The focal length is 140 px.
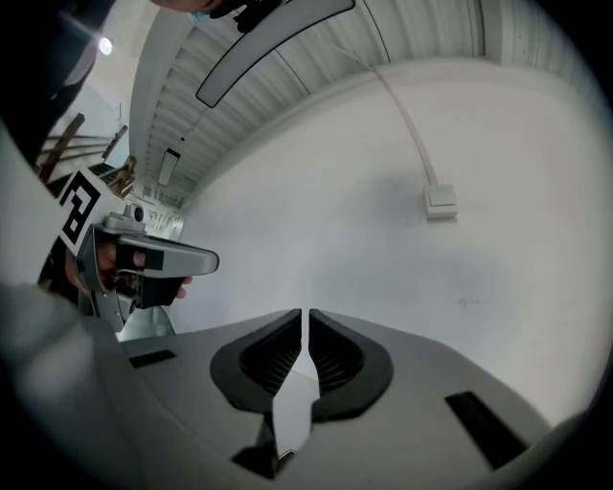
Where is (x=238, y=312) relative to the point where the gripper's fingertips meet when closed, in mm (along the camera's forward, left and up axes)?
(544, 334, -311)

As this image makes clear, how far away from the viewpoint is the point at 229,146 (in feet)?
4.902

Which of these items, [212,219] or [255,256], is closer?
[255,256]

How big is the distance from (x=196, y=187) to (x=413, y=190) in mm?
2955

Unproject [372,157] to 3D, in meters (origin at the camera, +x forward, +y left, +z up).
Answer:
(0.460, -0.240, 0.305)

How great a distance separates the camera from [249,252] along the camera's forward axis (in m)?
0.712

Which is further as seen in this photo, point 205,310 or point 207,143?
point 207,143

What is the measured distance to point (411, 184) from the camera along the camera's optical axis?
366 mm

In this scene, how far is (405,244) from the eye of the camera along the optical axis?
343 mm

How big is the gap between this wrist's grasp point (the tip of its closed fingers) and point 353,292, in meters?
0.330

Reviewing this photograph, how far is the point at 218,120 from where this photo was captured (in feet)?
3.635

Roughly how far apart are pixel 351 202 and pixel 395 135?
1.082ft

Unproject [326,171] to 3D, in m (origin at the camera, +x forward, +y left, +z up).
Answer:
(0.561, -0.081, 0.284)

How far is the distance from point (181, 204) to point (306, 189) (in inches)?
145.22

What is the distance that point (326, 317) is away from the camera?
0.092 meters

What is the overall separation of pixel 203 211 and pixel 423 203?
6.055 feet

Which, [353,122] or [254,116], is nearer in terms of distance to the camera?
[353,122]

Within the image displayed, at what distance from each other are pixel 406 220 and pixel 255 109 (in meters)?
1.573

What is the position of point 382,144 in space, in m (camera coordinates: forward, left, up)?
(0.447, -0.285, 0.358)

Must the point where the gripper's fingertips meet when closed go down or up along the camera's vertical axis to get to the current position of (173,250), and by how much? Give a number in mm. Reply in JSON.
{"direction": "up", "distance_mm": 44}

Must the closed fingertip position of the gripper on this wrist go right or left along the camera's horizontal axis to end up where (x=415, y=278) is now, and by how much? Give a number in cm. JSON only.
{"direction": "right", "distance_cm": 28.2}

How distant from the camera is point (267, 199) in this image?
736 mm

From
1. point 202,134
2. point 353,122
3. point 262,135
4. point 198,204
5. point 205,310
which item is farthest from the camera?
point 198,204

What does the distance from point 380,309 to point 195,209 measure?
88.52 inches

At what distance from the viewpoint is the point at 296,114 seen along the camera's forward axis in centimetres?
87.0

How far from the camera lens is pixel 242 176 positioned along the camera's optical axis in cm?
101.3

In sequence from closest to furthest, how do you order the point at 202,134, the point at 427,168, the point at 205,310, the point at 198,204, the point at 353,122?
the point at 427,168, the point at 353,122, the point at 205,310, the point at 202,134, the point at 198,204
